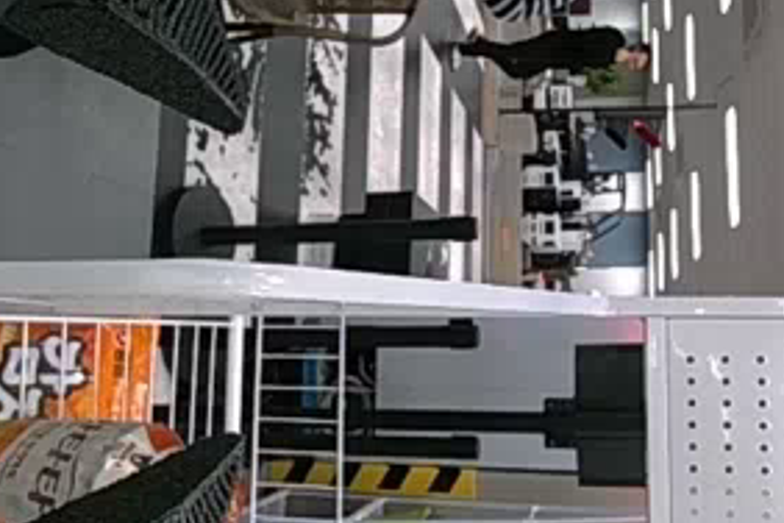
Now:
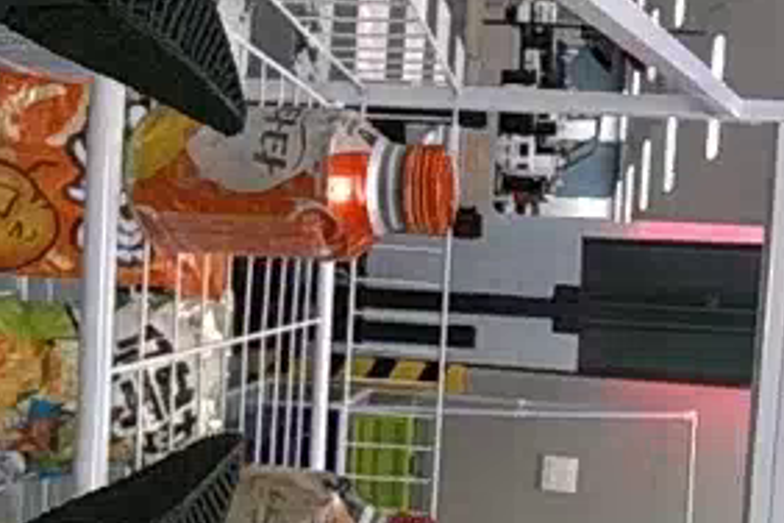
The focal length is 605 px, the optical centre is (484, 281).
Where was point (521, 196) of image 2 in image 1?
[549, 273]
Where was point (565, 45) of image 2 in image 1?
[583, 124]
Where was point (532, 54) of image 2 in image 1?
[551, 135]
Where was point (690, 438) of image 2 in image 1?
out of view
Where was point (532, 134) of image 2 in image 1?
[556, 212]
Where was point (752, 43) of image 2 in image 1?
[761, 114]
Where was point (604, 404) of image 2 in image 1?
[624, 505]
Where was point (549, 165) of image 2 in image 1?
[576, 240]
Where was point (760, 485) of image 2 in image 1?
out of view
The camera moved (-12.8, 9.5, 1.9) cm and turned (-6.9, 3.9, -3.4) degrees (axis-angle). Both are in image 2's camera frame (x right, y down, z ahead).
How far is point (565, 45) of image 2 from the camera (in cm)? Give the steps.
In image 1: (583, 124)
Lens distortion: small
Without the rotation = (583, 124) rotated by (6.9, -3.9, 3.4) degrees = (556, 50)
Disparity in x = 556 - 565 = -9 px, too small to triangulate
Depth ≈ 878.5 cm
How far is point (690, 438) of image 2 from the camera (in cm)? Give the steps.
In image 1: out of view, so can't triangulate
Depth ≈ 204.4 cm
